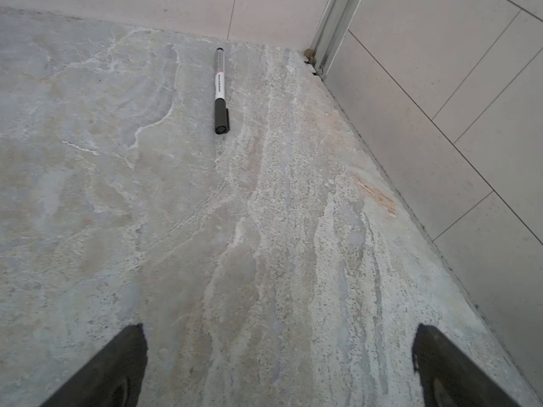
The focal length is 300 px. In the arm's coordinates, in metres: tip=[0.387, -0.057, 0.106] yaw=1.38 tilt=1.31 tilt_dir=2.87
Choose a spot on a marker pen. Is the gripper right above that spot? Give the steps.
Marker pen: pixel (222, 114)
Going straight down, the gripper lands at: (233, 401)
Offset right in the picture ≈ -0.040 m
Offset up in the picture ≈ 0.203 m
Picture right, in the arm's axes = (cos(yaw), sin(yaw)) = (cos(1.38), sin(1.38)) = (0.190, 0.982)
Picture up, in the arm's axes = (-sin(yaw), cos(yaw)) = (-0.982, 0.190)
Move = offset right * picture right + offset up * picture up = -0.040 * (0.190, 0.982) + 0.203 * (-0.982, 0.190) = (-0.207, -0.001) m
Target = tip + move = (0.387, -0.057) + (-0.207, -0.001) = (0.180, -0.058) m
Length of the move = sqrt((-0.207)^2 + (-0.001)^2) = 0.207 m
Lined up (within 0.02 m)? 0.207 >= 0.02, so no
